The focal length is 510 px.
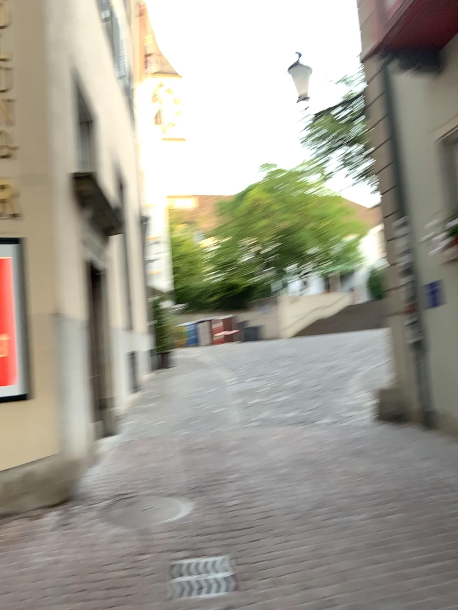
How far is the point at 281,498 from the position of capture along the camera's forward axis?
14.0 feet

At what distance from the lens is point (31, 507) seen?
14.2 ft

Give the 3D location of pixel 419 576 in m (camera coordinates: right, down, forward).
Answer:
(1.08, 1.55, 2.90)

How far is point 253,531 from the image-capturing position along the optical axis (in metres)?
3.73

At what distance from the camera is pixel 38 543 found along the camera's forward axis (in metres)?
3.70

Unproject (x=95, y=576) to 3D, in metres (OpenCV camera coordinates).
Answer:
(-0.84, 1.70, 3.19)

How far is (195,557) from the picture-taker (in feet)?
11.2

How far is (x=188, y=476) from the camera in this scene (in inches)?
195

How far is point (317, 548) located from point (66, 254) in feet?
10.8

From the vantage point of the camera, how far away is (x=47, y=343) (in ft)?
15.5

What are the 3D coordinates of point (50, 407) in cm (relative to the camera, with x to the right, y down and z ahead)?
(-166, 96, 473)

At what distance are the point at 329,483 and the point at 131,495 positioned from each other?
5.74 ft

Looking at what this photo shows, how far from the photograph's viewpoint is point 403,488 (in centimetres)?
422

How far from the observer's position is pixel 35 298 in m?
4.71
